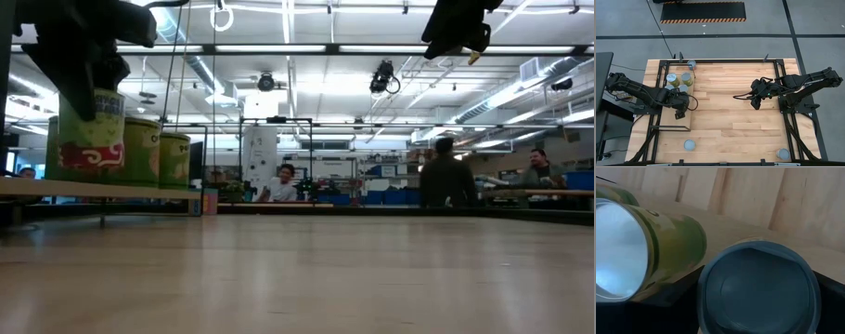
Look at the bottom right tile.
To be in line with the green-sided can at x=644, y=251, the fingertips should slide 6.9 centimeters to the left.
